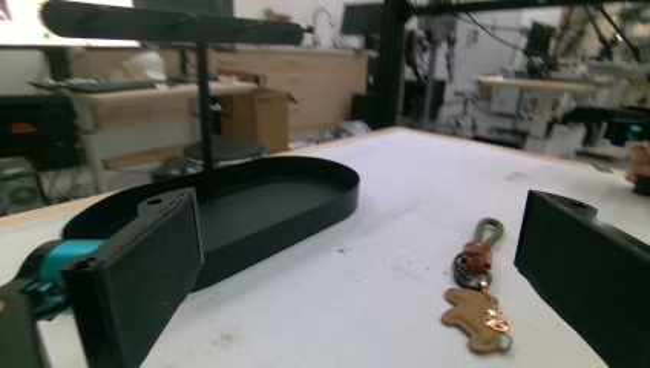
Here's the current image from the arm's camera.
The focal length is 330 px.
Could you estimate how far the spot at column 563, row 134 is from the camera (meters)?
2.24 m.
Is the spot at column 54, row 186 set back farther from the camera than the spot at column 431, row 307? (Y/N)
Y.
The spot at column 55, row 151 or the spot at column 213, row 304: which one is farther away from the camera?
The spot at column 55, row 151.
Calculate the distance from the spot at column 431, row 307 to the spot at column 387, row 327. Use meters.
0.04 m.
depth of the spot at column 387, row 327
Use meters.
0.22 m.
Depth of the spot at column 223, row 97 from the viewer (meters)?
2.35 m.
